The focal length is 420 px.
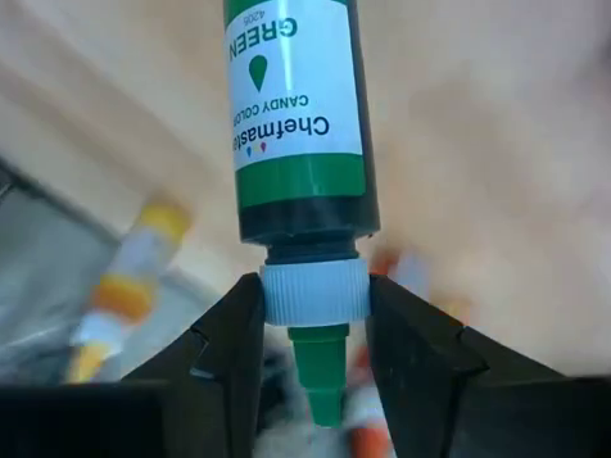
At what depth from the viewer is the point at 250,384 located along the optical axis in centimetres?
7.9

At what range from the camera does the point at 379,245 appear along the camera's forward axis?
255 mm

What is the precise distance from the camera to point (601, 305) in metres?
0.253

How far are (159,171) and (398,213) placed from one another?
0.466ft

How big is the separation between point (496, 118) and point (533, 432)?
151 mm

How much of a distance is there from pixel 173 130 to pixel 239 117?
13.6 cm

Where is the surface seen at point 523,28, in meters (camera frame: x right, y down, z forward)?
(0.074, -0.068, 0.145)

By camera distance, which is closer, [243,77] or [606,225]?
[243,77]

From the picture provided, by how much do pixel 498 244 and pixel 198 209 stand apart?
0.589ft

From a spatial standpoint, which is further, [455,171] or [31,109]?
[31,109]

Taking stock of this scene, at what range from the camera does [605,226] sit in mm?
206

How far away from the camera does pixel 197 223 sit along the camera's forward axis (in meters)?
0.283

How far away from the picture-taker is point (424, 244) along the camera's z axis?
24.7 centimetres

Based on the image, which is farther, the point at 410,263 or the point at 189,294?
the point at 189,294

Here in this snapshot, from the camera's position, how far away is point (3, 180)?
0.269 metres

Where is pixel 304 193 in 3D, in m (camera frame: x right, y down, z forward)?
(0.000, -0.008, 0.091)

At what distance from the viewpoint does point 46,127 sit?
24.0cm
